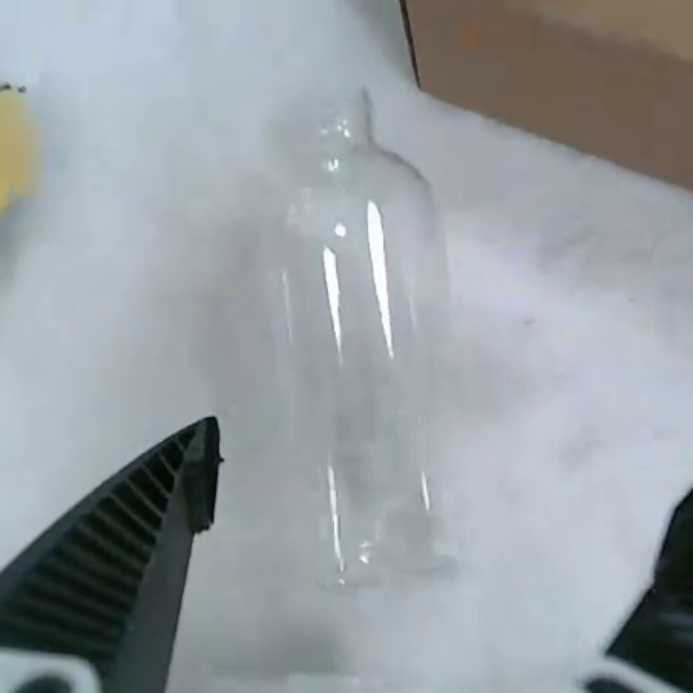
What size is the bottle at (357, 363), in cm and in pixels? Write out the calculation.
Physical span ≈ 14.6 cm
Edges: (357, 97), (357, 584)
Span in the image = 584 - 97 = 487 px
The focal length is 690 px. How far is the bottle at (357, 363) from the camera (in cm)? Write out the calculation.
Depth = focal length × physical span / span in the image = 690 × 14.6 / 487 = 20.7 cm
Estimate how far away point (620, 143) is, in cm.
17.5
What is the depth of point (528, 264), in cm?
18.8
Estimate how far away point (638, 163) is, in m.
0.178
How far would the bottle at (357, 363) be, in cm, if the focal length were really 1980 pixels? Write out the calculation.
Depth = focal length × physical span / span in the image = 1980 × 14.6 / 487 = 59.4 cm
